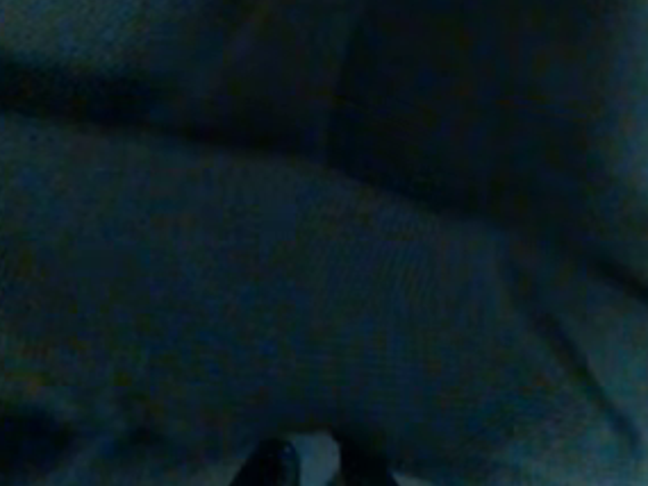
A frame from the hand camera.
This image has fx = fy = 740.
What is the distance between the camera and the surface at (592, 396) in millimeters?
It's roughly 121 millimeters from the lens.

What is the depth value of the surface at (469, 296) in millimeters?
Around 113 millimeters.

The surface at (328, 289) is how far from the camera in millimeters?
That's 109 millimeters.

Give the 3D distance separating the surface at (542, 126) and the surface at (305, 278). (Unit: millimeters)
Somewhere around 43 millimeters.

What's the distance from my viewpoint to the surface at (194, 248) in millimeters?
Roughly 105 millimeters.

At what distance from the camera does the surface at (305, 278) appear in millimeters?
It's 108 millimeters away.

